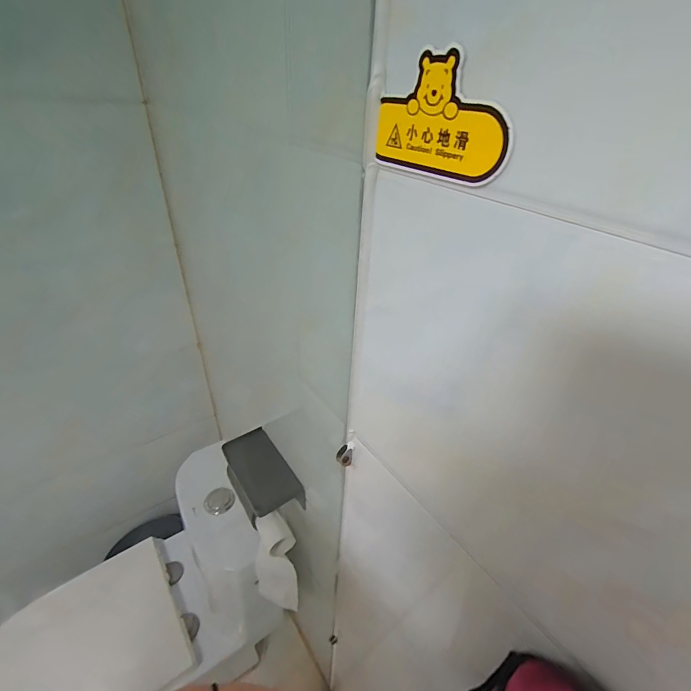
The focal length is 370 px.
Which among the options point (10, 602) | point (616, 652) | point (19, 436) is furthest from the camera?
point (10, 602)

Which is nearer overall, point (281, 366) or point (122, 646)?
point (122, 646)

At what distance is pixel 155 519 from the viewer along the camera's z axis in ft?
4.309

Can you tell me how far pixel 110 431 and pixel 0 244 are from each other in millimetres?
798

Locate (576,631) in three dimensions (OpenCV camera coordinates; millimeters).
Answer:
(165, 204, 264)

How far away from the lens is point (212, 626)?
0.933m

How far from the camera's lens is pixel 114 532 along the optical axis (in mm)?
1241

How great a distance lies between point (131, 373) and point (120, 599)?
60.0 centimetres

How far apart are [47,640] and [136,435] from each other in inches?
19.94

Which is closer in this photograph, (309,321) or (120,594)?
(120,594)

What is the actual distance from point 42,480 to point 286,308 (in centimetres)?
85.4

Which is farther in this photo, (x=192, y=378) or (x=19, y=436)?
(x=192, y=378)

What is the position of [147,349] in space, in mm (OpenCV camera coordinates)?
(-527, 11, 983)

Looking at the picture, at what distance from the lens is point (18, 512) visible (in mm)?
1003

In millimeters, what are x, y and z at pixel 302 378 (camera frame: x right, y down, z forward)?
(-171, 133, 1479)

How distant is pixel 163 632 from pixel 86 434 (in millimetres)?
548

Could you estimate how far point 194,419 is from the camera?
1257 mm

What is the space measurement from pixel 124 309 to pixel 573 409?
86.7 cm

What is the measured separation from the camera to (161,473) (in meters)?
1.275

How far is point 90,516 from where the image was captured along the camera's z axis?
1169 mm

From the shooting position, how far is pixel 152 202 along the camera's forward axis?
2.522 ft

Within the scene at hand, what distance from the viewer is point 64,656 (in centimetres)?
88.3

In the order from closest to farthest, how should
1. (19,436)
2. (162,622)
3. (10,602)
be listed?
(19,436) < (162,622) < (10,602)
